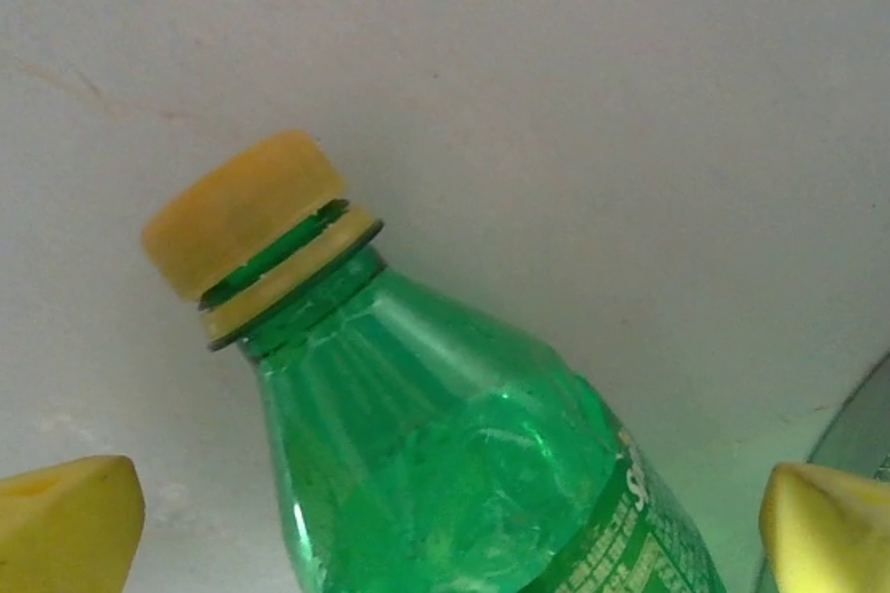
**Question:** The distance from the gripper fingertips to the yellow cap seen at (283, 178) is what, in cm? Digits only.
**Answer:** 5.2

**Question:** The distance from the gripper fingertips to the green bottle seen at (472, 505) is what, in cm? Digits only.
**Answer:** 1.1

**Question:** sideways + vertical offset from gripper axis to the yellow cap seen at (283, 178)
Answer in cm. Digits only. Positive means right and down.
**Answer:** (-2.4, -4.4)

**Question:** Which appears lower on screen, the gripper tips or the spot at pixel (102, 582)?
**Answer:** the spot at pixel (102, 582)

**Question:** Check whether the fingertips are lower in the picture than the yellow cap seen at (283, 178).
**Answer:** yes

